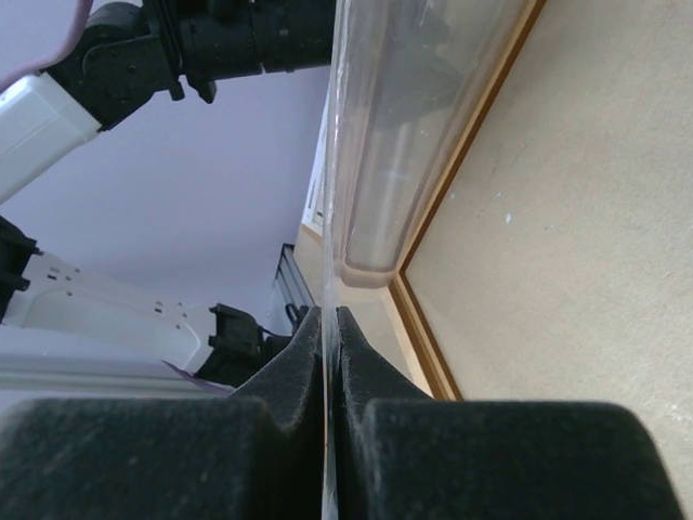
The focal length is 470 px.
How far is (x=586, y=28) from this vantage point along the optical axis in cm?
27.0

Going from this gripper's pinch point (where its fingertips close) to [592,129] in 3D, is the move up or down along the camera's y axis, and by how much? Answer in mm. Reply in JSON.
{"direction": "up", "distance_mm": 88}

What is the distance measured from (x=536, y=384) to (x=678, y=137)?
14.3cm

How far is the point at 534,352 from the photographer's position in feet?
0.895

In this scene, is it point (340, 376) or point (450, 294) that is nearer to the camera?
point (340, 376)

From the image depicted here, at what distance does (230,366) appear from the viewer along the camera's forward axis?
1.726ft

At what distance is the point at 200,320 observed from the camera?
0.517 m

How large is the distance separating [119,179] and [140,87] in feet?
1.476

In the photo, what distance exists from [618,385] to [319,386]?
0.630 ft

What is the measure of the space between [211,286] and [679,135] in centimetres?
74.8

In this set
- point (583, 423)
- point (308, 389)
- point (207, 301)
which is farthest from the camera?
point (207, 301)

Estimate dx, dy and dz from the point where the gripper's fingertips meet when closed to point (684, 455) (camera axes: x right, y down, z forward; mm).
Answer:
(142, 61, 41)

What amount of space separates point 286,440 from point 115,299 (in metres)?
0.479

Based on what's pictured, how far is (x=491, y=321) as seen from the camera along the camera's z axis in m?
0.312

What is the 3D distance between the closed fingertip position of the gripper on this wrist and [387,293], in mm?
297

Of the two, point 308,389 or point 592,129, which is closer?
point 308,389

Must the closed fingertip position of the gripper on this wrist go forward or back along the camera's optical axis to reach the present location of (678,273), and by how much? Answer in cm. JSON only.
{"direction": "forward", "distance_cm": 5.4}

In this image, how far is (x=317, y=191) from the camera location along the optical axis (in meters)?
0.700

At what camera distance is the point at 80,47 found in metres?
0.299

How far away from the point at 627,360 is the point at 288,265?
636 mm

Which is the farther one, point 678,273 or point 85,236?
point 85,236

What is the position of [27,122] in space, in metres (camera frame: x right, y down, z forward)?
(-0.224, -0.096, 0.323)

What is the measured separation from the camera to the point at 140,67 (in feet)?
1.015

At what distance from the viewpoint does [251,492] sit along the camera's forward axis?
0.032m

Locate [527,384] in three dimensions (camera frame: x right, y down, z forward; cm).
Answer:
(10.5, 7.2, 27.4)

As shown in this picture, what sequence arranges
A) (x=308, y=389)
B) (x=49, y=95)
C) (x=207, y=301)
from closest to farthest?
(x=308, y=389), (x=49, y=95), (x=207, y=301)

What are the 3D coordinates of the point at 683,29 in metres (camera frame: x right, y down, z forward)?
(0.153, -0.104, 0.216)
